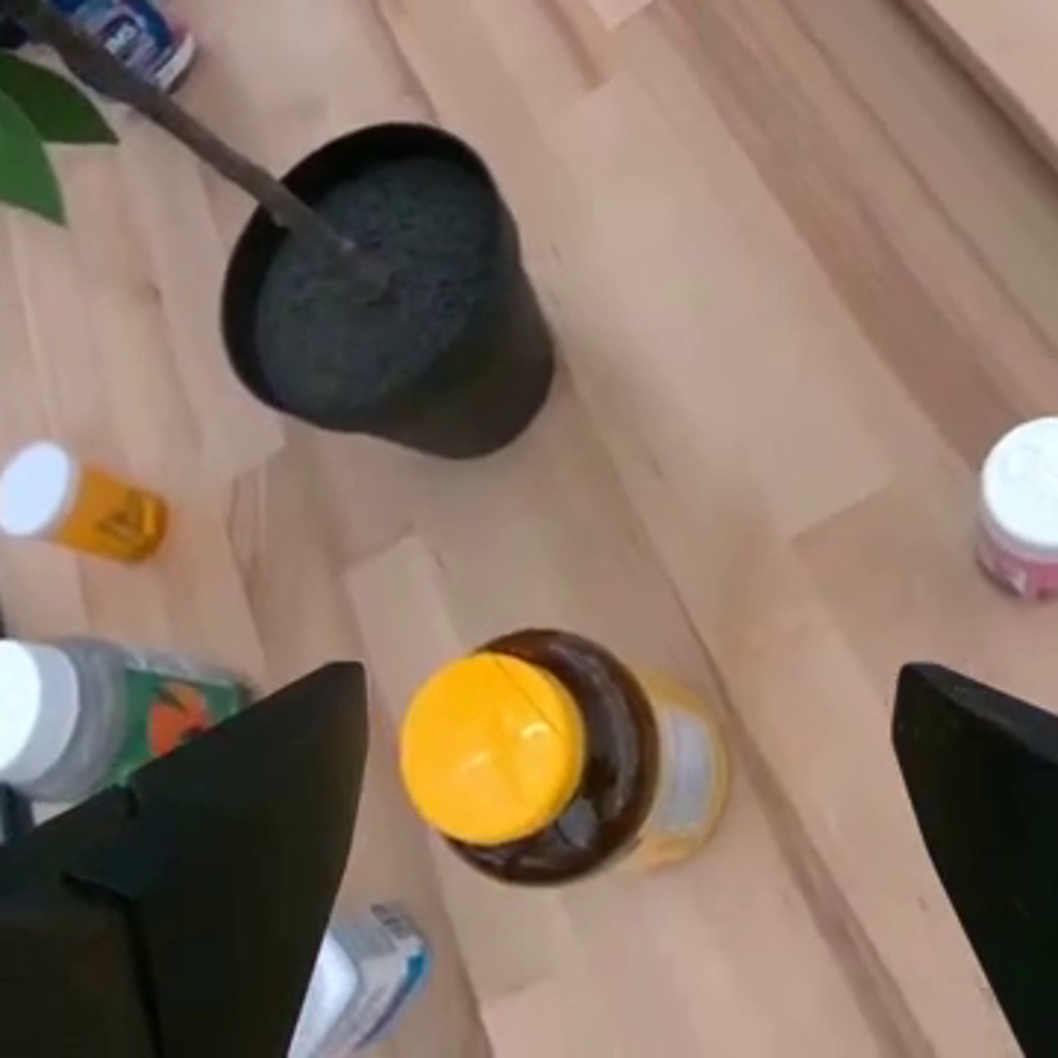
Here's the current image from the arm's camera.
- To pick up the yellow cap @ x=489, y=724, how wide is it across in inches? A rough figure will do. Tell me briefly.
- About 2 inches across.
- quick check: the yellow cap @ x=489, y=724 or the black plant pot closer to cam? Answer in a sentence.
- The yellow cap is closest.
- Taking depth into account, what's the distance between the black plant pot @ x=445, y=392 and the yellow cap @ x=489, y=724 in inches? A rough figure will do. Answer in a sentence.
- The distance is about 6 inches.
